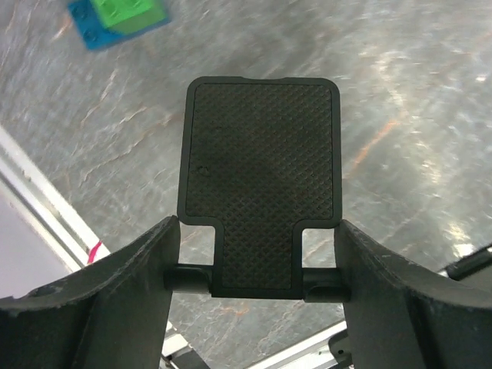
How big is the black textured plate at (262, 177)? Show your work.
Actual size: about 9.7 cm
Opposite edges: (258, 297), (262, 80)
Apparent size = sqrt((262 - 258)^2 + (297 - 80)^2) = 217 px
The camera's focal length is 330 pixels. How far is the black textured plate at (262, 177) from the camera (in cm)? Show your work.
Distance from the camera = focal length * actual size / apparent size = 330 * 9.7 / 217 = 14.8 cm
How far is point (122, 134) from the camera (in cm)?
28.4
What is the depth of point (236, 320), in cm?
35.1
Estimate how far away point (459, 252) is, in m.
0.34
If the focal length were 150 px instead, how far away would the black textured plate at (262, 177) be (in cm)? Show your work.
Distance from the camera = focal length * actual size / apparent size = 150 * 9.7 / 217 = 6.7 cm
